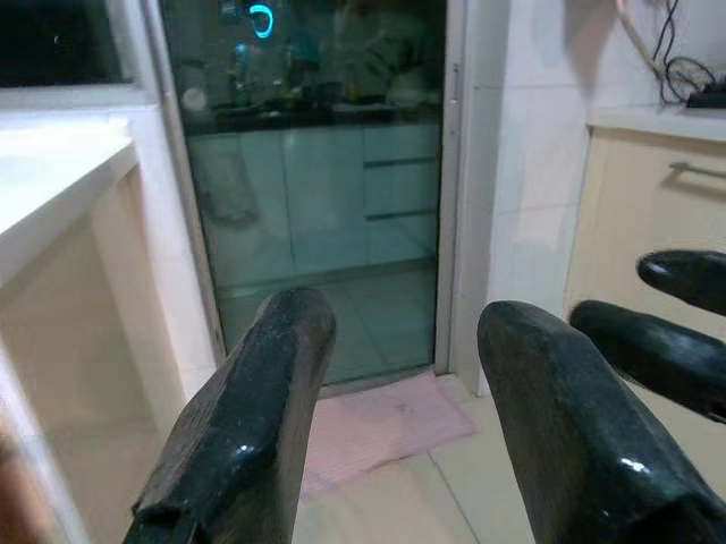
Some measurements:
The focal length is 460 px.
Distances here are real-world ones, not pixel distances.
The distance of point (217,134) from point (211,345) is about 469 mm.
Point (211,345) lies at roughly 1011 mm from the camera.
In camera coordinates, point (348,27) has a depth of 1020 mm.
The distance of point (45,461) from point (467,175) is about 1009 mm.
In camera coordinates, point (467,175) has a depth of 1153 mm.
The depth at point (45,461) is 406 mm.
Relative to the camera, point (490,241) sits at a depth of 1134 mm.
